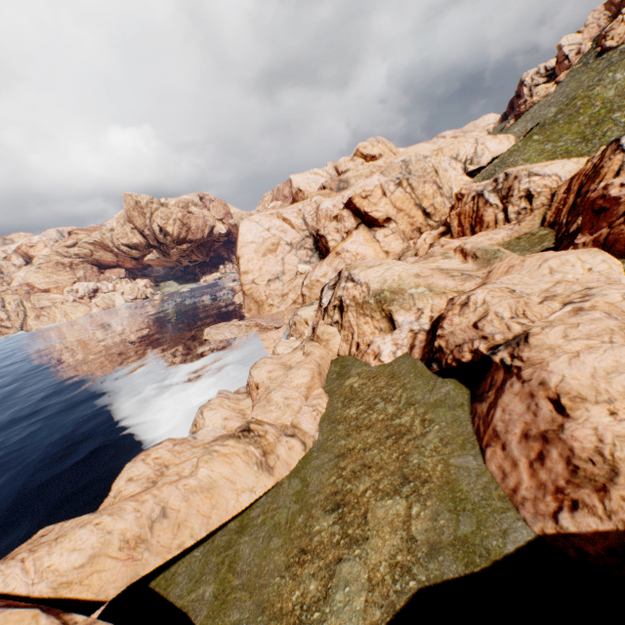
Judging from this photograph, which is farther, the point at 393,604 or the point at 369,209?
the point at 369,209

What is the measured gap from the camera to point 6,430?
3419 centimetres

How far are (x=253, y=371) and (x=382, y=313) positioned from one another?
39.0 feet

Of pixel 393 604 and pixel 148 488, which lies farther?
pixel 148 488

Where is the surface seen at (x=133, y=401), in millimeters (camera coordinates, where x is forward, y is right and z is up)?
(34031, -19515, -9731)

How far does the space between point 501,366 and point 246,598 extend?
43.5 ft

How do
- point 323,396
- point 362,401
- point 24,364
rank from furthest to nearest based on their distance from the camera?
point 24,364
point 323,396
point 362,401

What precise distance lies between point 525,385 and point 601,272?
10.2 m

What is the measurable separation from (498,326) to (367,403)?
27.5ft

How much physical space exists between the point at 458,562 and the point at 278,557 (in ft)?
21.5

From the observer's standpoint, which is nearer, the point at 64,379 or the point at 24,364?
the point at 64,379

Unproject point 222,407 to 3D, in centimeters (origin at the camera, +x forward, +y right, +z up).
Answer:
(2425, -701, -739)

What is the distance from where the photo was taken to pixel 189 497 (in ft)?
42.8

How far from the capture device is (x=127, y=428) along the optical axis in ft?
93.7

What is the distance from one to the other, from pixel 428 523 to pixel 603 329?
9643mm

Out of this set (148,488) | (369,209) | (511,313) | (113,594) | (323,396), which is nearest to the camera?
(113,594)

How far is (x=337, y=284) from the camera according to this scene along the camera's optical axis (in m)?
29.6

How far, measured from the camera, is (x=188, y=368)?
1588 inches

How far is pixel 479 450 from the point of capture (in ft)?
40.7

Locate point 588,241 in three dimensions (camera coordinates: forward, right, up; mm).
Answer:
(20656, 18236, 4680)

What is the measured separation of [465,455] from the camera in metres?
12.5

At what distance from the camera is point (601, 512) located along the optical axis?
7.71m

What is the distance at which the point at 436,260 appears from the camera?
34.2 m
